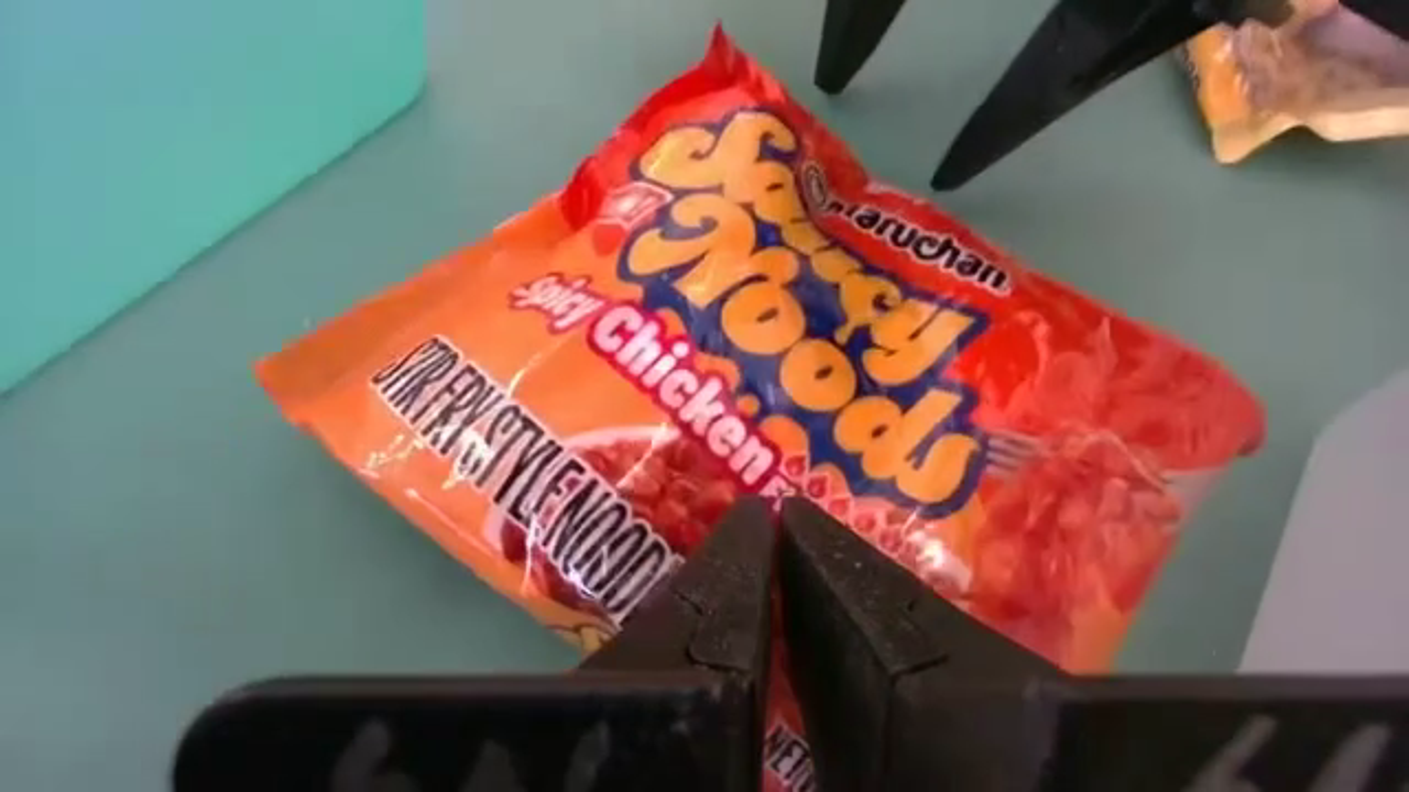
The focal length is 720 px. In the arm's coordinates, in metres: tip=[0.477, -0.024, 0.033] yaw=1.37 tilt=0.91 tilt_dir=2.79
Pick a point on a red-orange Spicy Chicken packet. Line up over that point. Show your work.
Red-orange Spicy Chicken packet: at (769, 430)
Going straight down, the gripper lands at: (735, 585)
Gap right in the image ≈ -0.003 m
Gap up in the image ≈ 0.013 m
Image right, in the arm's axes = (cos(yaw), sin(yaw)) = (cos(1.37), sin(1.37)) = (0.199, 0.980)
Image up, in the arm's axes = (-sin(yaw), cos(yaw)) = (-0.980, 0.199)
Move = gap right × image right + gap up × image up = -0.003 × (0.199, 0.980) + 0.013 × (-0.980, 0.199) = (-0.013, 0.000) m
Goal = tip + move = (0.477, -0.024) + (-0.013, 0.000) = (0.464, -0.024) m
Length of the move = √((-0.013)² + 0.000²) = 0.013 m
Already lined up (within 0.02 m)? 0.013 < 0.02, so yes
